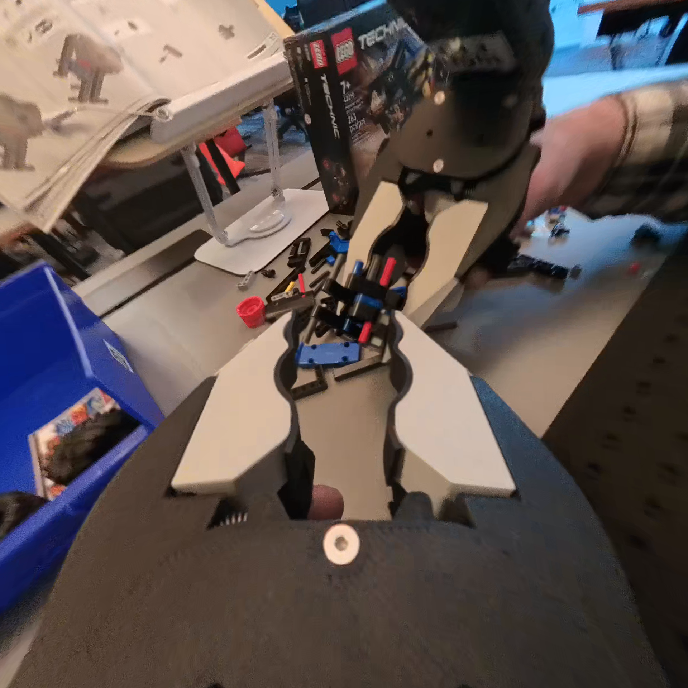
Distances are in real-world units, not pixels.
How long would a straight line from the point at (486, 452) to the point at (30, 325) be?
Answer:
485 millimetres
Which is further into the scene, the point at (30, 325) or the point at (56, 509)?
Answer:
the point at (30, 325)
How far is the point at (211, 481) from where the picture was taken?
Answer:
63 millimetres
